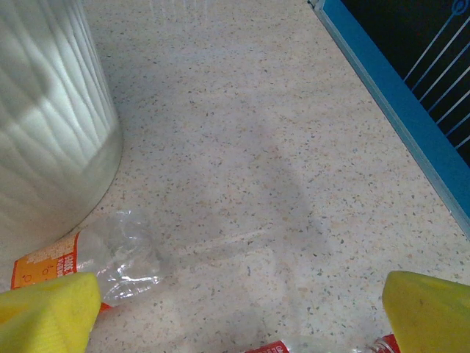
<question>What's the approach distance from the fingertips to the orange label at x=54, y=261?</question>
<answer>0.067 m.</answer>
<question>How far must I translate sideways so my jaws align with the orange label at x=54, y=261?</question>
<answer>Left 0.114 m.</answer>
